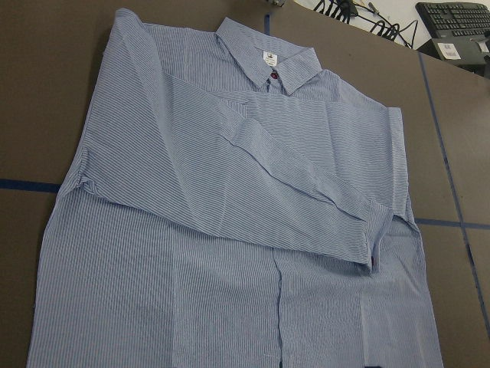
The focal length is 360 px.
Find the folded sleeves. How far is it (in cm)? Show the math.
Location: (253, 191)
Opposite edges: (91, 102), (351, 185)
Span in pixels = sqrt((351 - 91)**2 + (185 - 102)**2) = 273 px
True span ~ 38.6 cm
Depth = focal length * true span / span in pixels = 360 * 38.6 / 273 = 50.9 cm
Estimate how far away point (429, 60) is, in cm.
81.3
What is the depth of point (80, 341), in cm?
33.8
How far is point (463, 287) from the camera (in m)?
0.610
